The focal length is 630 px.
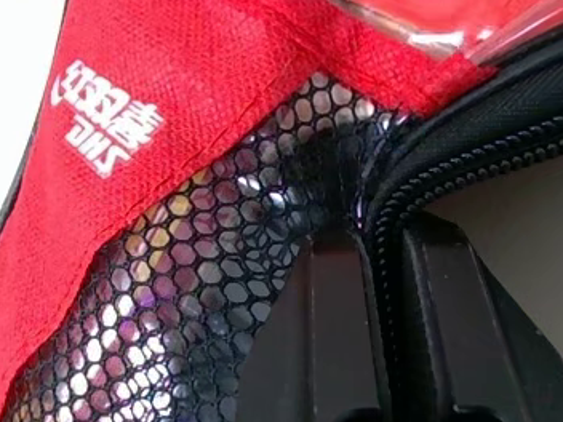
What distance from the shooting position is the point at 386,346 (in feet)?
0.26

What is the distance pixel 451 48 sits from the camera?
0.09m

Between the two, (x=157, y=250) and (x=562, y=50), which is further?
(x=157, y=250)

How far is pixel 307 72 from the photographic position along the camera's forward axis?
9.8 cm

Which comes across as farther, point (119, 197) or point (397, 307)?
point (119, 197)

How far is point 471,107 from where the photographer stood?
8.0 cm

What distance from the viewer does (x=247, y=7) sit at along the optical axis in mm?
102

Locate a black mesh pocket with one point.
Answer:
(195, 323)

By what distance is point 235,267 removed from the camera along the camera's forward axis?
0.335 ft

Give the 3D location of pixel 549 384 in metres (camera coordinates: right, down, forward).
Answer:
(0.027, 0.017, 0.063)

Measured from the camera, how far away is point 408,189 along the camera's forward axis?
0.269ft

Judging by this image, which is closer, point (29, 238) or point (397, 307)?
point (397, 307)

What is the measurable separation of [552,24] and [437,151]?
23 millimetres

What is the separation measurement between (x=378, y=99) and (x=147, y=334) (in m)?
0.06

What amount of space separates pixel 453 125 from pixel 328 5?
32 mm

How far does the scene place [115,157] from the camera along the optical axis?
11.3cm

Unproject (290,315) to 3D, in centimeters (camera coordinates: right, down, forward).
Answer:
(0.1, 1.2, 7.1)
